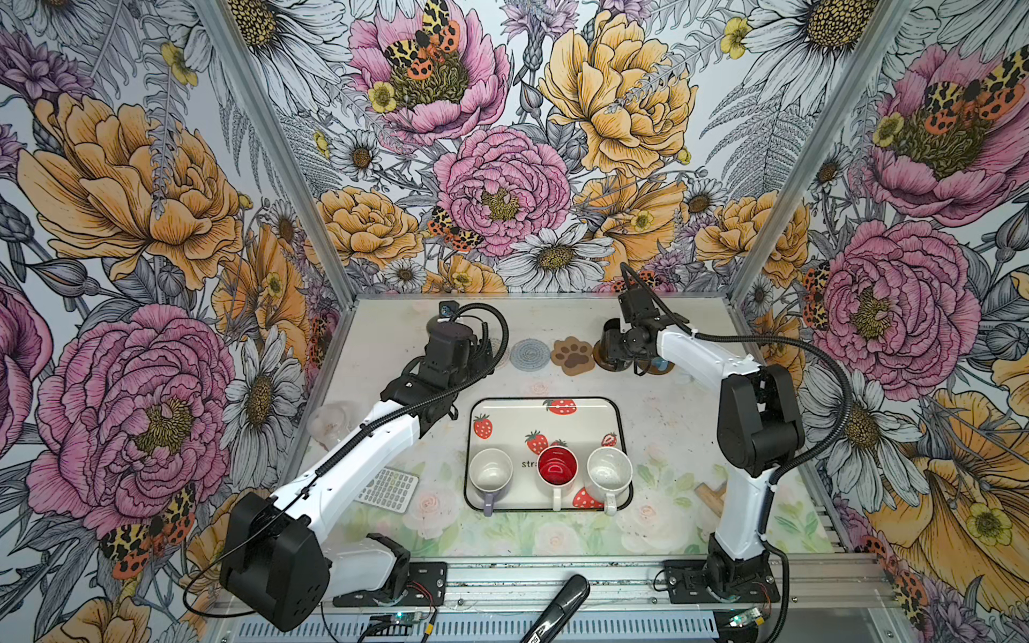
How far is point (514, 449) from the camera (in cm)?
93.1
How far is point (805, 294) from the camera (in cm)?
99.0
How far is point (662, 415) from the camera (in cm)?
98.6
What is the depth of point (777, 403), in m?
0.568
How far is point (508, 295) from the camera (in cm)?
129.7
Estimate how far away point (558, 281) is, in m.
1.257
